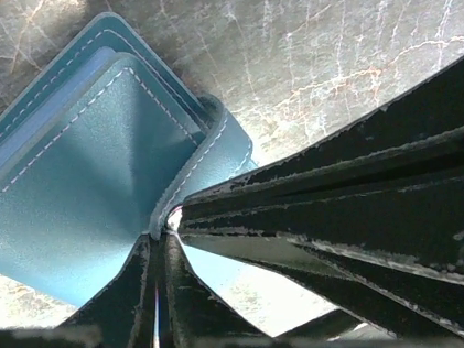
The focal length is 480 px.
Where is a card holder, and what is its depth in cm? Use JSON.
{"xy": [106, 143], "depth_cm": 12.0}
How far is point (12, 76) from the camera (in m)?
0.124
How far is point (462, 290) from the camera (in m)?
0.096
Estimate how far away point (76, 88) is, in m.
0.114
